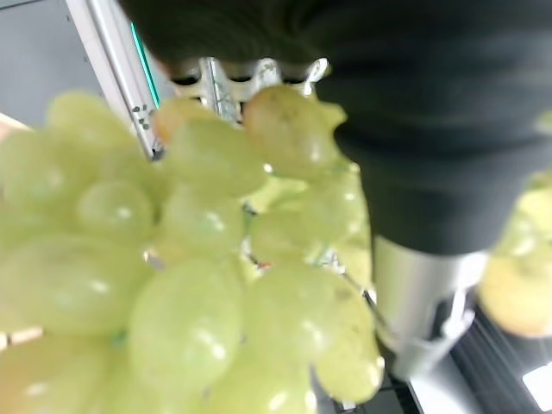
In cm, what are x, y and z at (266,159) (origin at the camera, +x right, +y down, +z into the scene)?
(-0.5, -2.3, 10.1)

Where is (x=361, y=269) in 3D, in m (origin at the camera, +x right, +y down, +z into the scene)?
(0.045, 0.027, 0.151)

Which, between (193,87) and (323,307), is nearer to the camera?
(323,307)

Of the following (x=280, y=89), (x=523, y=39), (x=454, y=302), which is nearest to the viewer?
(x=523, y=39)

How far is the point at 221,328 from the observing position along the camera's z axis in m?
0.079

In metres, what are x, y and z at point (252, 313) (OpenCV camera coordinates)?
(-0.010, 0.032, 0.093)

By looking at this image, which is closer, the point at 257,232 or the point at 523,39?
the point at 523,39

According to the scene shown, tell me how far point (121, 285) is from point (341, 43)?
0.273 ft

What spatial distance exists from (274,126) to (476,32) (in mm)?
51

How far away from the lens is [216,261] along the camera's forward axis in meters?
0.096

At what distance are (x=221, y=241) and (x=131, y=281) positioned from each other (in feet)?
0.099

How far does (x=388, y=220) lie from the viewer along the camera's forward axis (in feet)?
0.201

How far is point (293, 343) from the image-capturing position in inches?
3.44

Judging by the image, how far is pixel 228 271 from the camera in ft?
0.313

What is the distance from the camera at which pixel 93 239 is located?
3.27 inches

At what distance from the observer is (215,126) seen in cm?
9.8

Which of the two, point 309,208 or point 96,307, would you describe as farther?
point 309,208

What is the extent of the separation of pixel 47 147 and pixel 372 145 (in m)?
0.105

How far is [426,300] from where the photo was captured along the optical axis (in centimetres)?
6.8

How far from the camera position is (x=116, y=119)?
0.099m

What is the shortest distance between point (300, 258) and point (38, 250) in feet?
0.264

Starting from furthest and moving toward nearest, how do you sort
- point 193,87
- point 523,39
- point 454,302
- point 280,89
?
point 193,87 → point 280,89 → point 454,302 → point 523,39
